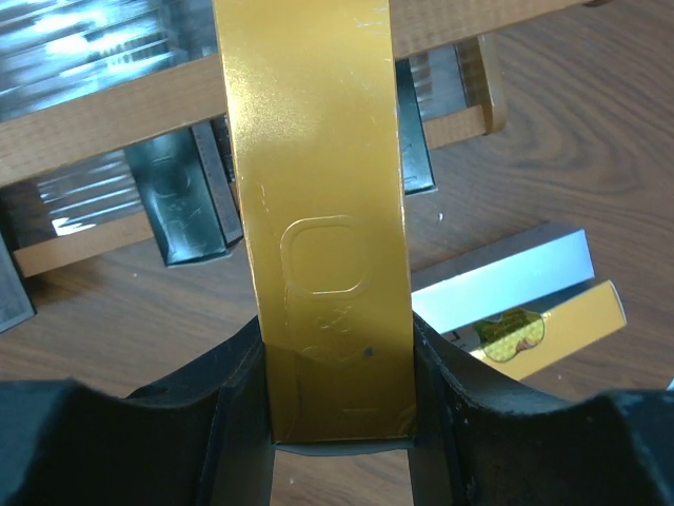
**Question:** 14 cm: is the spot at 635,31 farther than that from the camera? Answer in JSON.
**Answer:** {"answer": true}

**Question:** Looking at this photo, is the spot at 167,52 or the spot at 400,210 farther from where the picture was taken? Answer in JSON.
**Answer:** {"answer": "spot at 167,52"}

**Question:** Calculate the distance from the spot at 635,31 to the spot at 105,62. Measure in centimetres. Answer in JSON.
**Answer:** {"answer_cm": 37.4}

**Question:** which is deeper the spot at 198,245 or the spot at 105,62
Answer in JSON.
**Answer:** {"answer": "spot at 105,62"}

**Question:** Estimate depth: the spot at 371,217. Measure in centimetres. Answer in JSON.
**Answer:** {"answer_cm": 10.0}

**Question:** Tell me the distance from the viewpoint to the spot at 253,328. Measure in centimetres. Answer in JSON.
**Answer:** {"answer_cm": 11.2}

